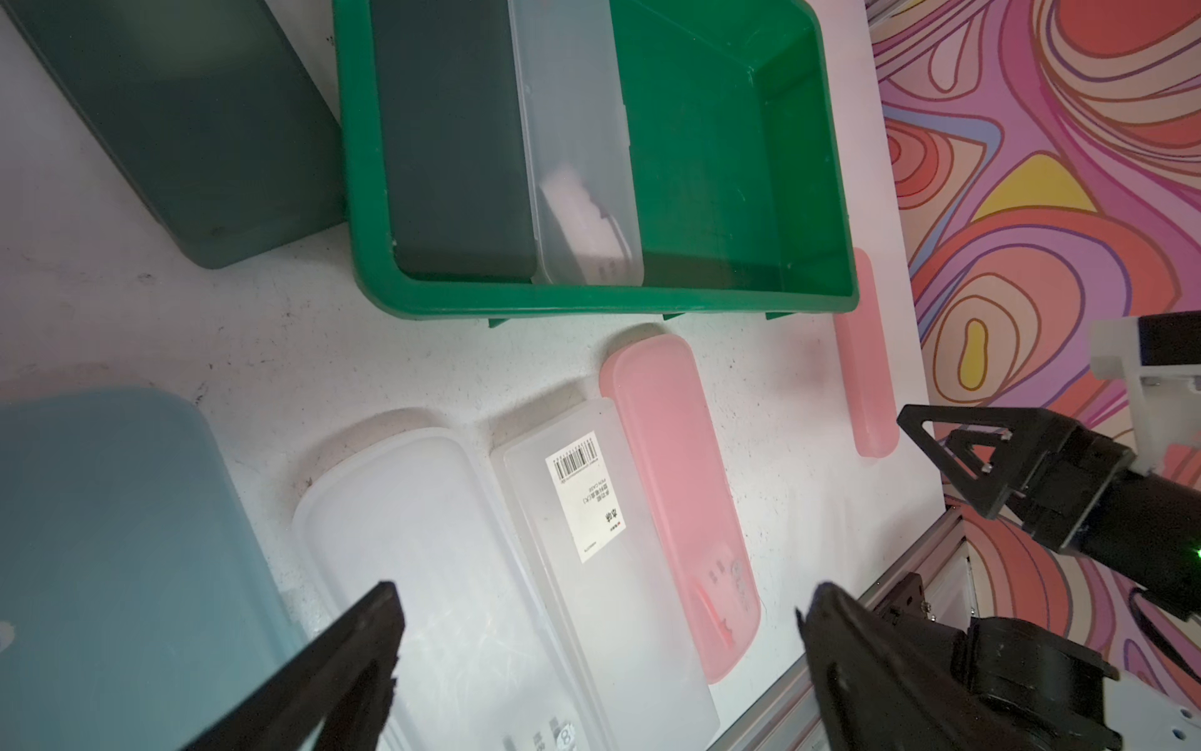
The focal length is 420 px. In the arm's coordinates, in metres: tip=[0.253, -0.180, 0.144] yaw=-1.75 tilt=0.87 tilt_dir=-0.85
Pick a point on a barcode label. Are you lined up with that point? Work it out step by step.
Barcode label: pixel (577, 467)
Where the gripper would land, going straight down: (444, 526)
Error right in the picture ≈ 0.062 m
Error up in the picture ≈ 0.023 m
Picture right, in the arm's axes = (cos(yaw), sin(yaw)) = (cos(-1.75), sin(-1.75)) = (-0.178, -0.984)
Picture up, in the arm's axes = (-sin(yaw), cos(yaw)) = (0.984, -0.178)
Move = error right × picture right + error up × picture up = 0.062 × (-0.178, -0.984) + 0.023 × (0.984, -0.178) = (0.012, -0.065) m
New position = tip + move = (0.253, -0.180) + (0.012, -0.065) = (0.265, -0.245) m
Length of the move = √(0.012² + (-0.065)²) = 0.066 m
Lined up (within 0.02 m)? 0.066 ≥ 0.02, so no
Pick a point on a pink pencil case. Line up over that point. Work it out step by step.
Pink pencil case: pixel (648, 373)
Where the gripper would land, going straight down: (444, 526)
Error right in the picture ≈ 0.120 m
Error up in the picture ≈ 0.076 m
Picture right, in the arm's axes = (cos(yaw), sin(yaw)) = (cos(-1.75), sin(-1.75)) = (-0.178, -0.984)
Picture up, in the arm's axes = (-sin(yaw), cos(yaw)) = (0.984, -0.178)
Move = error right × picture right + error up × picture up = 0.120 × (-0.178, -0.984) + 0.076 × (0.984, -0.178) = (0.053, -0.132) m
New position = tip + move = (0.253, -0.180) + (0.053, -0.132) = (0.306, -0.312) m
Length of the move = √(0.053² + (-0.132)²) = 0.142 m
Lined up before the move (within 0.02 m)? 0.142 ≥ 0.02, so no
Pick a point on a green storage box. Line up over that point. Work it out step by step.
Green storage box: pixel (740, 199)
Where the gripper would land, going straight down: (444, 526)
Error right in the picture ≈ 0.239 m
Error up in the picture ≈ 0.232 m
Picture right, in the arm's axes = (cos(yaw), sin(yaw)) = (cos(-1.75), sin(-1.75)) = (-0.178, -0.984)
Picture up, in the arm's axes = (-sin(yaw), cos(yaw)) = (0.984, -0.178)
Move = error right × picture right + error up × picture up = 0.239 × (-0.178, -0.984) + 0.232 × (0.984, -0.178) = (0.186, -0.276) m
New position = tip + move = (0.253, -0.180) + (0.186, -0.276) = (0.439, -0.456) m
Length of the move = √(0.186² + (-0.276)²) = 0.333 m
Lined up before the move (within 0.02 m)? 0.333 ≥ 0.02, so no
